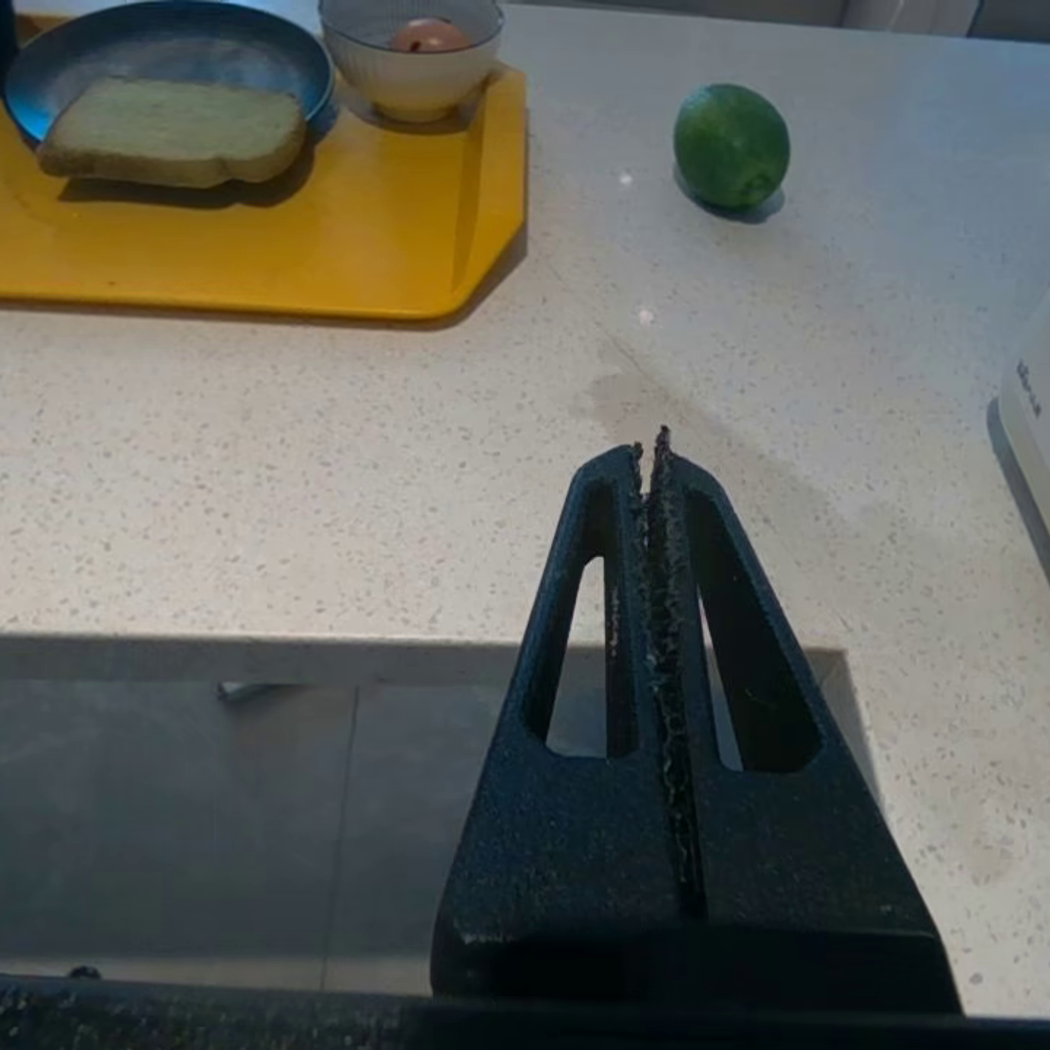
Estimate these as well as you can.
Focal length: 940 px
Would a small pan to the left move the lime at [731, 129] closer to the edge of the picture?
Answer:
Yes
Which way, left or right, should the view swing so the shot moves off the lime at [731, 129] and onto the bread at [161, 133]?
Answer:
Left
